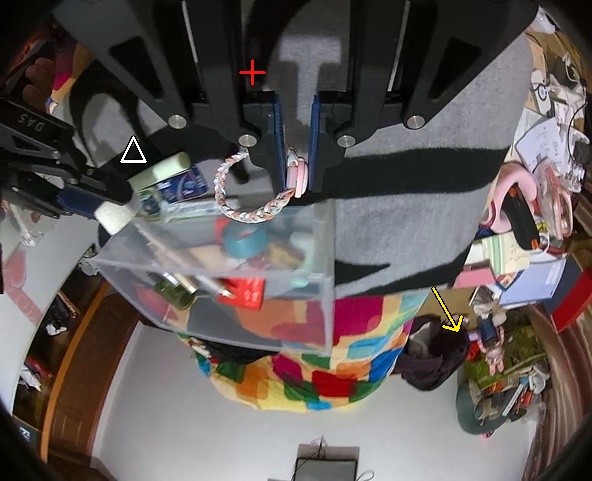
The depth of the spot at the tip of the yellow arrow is 27.2 inches.
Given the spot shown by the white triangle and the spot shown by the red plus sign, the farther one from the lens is the spot shown by the white triangle.
